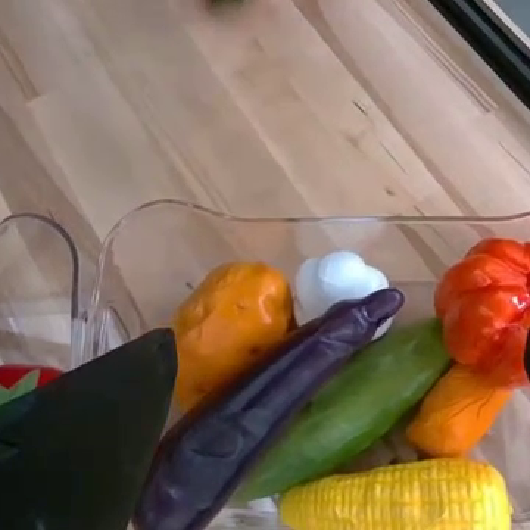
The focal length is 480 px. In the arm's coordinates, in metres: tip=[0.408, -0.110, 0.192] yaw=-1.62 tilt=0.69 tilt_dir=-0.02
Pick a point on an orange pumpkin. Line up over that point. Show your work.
Orange pumpkin: pixel (520, 312)
Spot straight below the gripper: (339, 398)
Gap right in the image ≈ 0.084 m
Gap up in the image ≈ 0.036 m
Image right, in the arm's axes = (cos(yaw), sin(yaw)) = (cos(-1.62), sin(-1.62)) = (-0.049, -0.999)
Image up, in the arm's axes = (-sin(yaw), cos(yaw)) = (0.999, -0.049)
Move = gap right * image right + gap up * image up = 0.084 * (-0.049, -0.999) + 0.036 * (0.999, -0.049) = (0.032, -0.086) m
Target = tip + move = (0.408, -0.110) + (0.032, -0.086) = (0.440, -0.196) m
Length of the move = sqrt(0.032^2 + (-0.086)^2) = 0.092 m
Lined up already (within 0.02 m)? 0.092 >= 0.02, so no
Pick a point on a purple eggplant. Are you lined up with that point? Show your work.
Purple eggplant: pixel (276, 390)
Spot straight below the gripper: (339, 398)
Gap right in the image ≈ -0.031 m
Gap up in the image ≈ 0.000 m
Image right, in the arm's axes = (cos(yaw), sin(yaw)) = (cos(-1.62), sin(-1.62)) = (-0.049, -0.999)
Image up, in the arm's axes = (-sin(yaw), cos(yaw)) = (0.999, -0.049)
Move = gap right * image right + gap up * image up = -0.031 * (-0.049, -0.999) + 0.000 * (0.999, -0.049) = (0.002, 0.031) m
Target = tip + move = (0.408, -0.110) + (0.002, 0.031) = (0.410, -0.079) m
Length of the move = sqrt(0.002^2 + 0.031^2) = 0.031 m
Lined up (within 0.02 m)? 0.031 >= 0.02, so no
